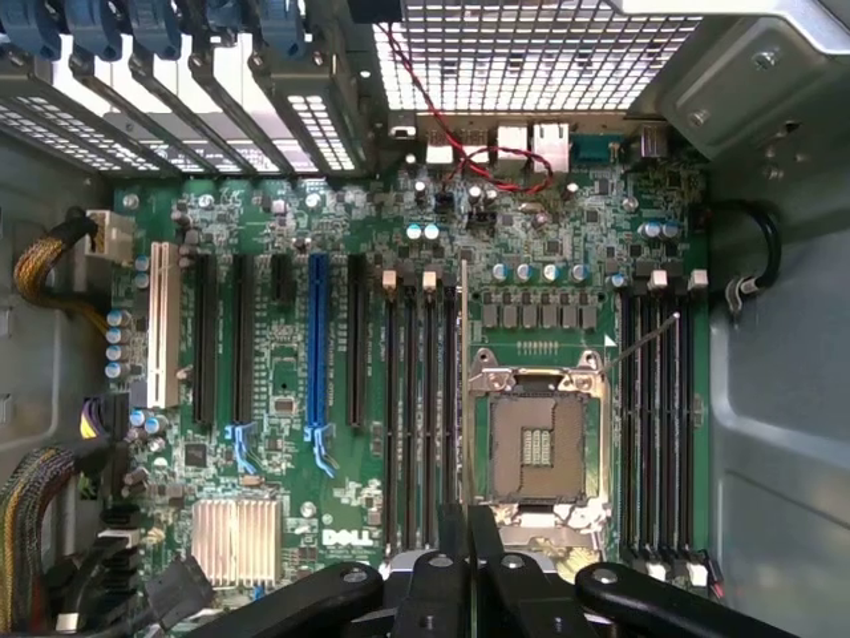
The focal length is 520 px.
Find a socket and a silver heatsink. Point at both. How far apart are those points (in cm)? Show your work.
Socket: at (537, 447), depth ≈ 27.6 cm
Silver heatsink: at (239, 542), depth ≈ 27.3 cm
Gap across the image ≈ 16.5 cm
Depth gap = 27.6 - 27.3 = 0.3 cm
Straight-line distance = √(gap across the image² + depth gap²) = √(16.5² + 0.3²) = 16.5 cm
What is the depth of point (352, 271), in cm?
27.4
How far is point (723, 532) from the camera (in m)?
0.264
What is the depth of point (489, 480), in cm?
27.6
